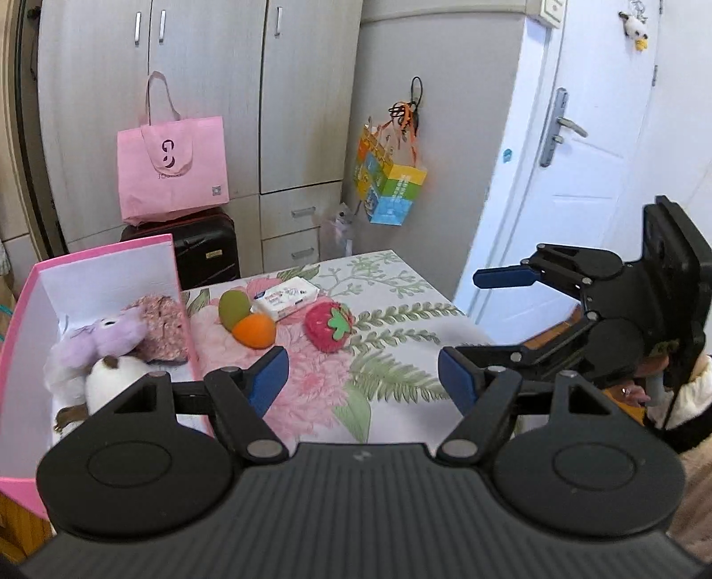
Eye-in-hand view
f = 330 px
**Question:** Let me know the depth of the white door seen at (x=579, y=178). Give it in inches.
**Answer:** 34

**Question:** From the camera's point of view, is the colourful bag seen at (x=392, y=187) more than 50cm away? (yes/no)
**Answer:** yes

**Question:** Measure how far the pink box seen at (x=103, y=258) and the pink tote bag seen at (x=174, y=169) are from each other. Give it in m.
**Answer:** 0.55

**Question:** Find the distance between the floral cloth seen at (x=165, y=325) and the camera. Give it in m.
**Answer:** 0.32

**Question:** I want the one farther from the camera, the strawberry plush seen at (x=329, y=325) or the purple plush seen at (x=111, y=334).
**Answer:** strawberry plush

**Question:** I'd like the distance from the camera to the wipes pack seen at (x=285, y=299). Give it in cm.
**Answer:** 43

